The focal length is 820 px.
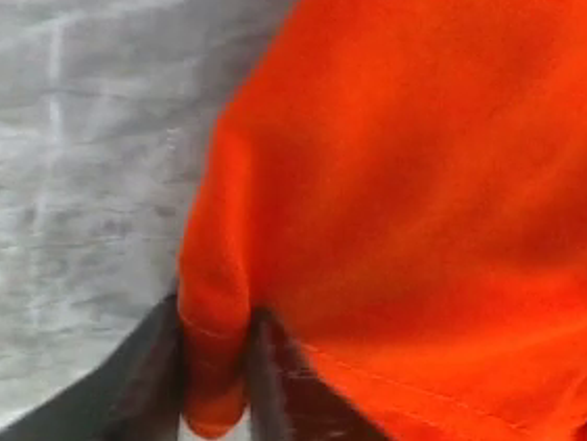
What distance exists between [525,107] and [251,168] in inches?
1.59

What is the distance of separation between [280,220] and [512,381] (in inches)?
2.53

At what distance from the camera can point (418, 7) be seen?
10.7 centimetres

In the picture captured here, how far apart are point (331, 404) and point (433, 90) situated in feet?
0.152

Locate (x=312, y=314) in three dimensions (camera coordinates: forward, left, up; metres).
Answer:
(0.146, -0.003, -0.017)

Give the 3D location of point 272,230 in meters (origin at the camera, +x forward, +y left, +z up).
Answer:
(0.131, 0.003, -0.002)

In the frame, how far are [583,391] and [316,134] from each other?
3.50 inches

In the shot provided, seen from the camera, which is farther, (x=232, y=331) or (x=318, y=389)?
(x=232, y=331)

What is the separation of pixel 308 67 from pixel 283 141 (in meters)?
0.012

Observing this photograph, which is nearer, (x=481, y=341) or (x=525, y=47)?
(x=525, y=47)

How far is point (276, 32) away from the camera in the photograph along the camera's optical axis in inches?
4.31

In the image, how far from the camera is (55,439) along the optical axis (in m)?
0.083

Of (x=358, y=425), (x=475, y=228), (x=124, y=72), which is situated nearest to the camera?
(x=358, y=425)

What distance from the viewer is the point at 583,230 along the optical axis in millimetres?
135

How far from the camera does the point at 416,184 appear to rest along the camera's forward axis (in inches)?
4.99

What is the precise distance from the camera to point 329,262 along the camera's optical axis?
0.449 feet

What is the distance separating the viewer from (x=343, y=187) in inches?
4.97

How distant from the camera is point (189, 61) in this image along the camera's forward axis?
4.37 inches

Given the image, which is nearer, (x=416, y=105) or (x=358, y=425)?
(x=358, y=425)

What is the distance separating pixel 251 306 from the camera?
140 millimetres

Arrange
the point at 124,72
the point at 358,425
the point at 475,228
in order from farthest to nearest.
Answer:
the point at 475,228 → the point at 124,72 → the point at 358,425

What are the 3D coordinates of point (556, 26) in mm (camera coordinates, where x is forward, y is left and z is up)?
(110, -35, 26)
